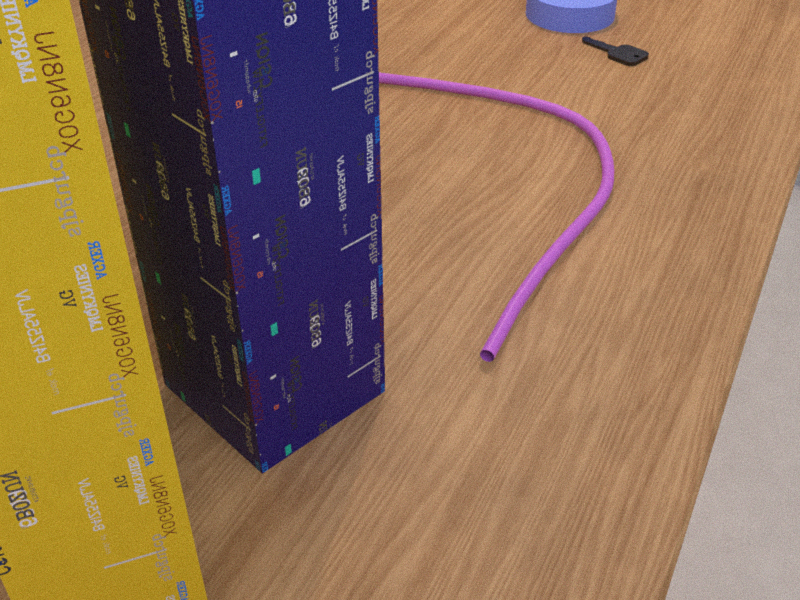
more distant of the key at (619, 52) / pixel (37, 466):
key at (619, 52)
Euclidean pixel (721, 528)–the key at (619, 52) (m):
0.811
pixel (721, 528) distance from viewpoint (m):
1.269
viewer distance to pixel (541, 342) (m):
0.442
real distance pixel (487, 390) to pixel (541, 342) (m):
0.041
